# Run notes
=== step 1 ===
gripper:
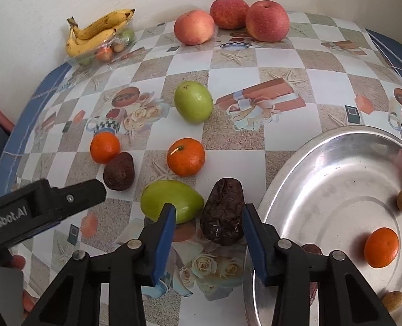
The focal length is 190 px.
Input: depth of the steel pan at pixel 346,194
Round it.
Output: 14 cm
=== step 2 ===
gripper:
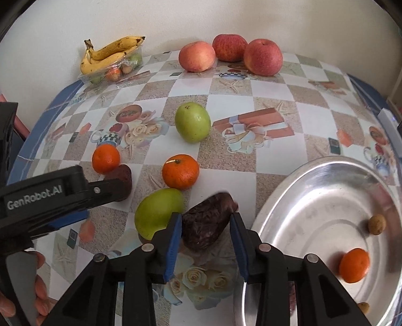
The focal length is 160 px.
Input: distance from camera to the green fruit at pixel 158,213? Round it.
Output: 13 cm
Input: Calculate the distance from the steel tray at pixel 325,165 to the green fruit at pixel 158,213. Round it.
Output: 16 cm
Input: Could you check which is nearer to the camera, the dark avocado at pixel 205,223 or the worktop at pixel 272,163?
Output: The dark avocado
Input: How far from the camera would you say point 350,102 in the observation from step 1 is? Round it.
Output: 17 cm
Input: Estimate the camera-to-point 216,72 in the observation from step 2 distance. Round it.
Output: 29 cm
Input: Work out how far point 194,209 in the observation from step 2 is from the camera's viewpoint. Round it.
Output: 13 cm
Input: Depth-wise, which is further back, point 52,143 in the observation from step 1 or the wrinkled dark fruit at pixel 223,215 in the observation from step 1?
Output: Point 52,143 in the observation from step 1
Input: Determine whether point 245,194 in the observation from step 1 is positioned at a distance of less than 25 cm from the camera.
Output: Yes
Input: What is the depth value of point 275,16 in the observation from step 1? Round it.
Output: 21 cm
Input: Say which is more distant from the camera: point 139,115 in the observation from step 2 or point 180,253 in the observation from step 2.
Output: Point 139,115 in the observation from step 2
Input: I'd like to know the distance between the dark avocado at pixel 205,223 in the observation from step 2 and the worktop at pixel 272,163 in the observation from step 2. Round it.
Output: 10 cm
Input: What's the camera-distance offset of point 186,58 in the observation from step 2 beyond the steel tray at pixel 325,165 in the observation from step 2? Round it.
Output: 14 cm
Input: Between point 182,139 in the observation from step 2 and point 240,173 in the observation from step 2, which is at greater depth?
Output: Point 182,139 in the observation from step 2
